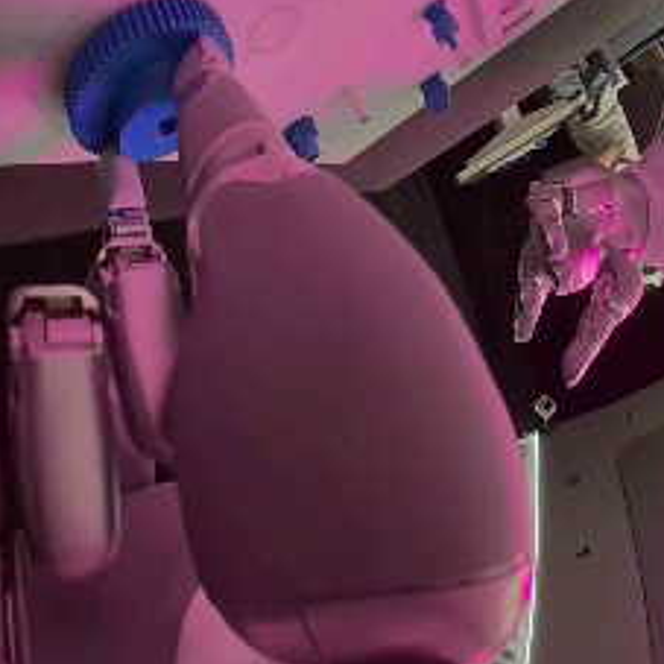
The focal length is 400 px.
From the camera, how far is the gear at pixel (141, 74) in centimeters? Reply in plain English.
The camera is 9.5 centimetres from the gear at pixel (141, 74).
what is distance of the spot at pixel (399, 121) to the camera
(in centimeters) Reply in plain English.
The spot at pixel (399, 121) sits about 34.9 centimetres away.
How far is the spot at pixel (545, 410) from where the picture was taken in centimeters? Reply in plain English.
Roughly 258.2 centimetres from the viewpoint.
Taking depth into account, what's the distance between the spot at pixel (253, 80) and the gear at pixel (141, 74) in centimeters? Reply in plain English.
Roughly 7.1 centimetres in a straight line.
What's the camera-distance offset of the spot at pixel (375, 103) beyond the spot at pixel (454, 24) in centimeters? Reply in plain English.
Around 9.5 centimetres, I think.
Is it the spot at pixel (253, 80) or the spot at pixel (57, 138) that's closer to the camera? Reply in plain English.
Looks like the spot at pixel (57, 138).
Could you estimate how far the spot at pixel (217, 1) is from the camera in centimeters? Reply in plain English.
About 10.1 centimetres from the camera.
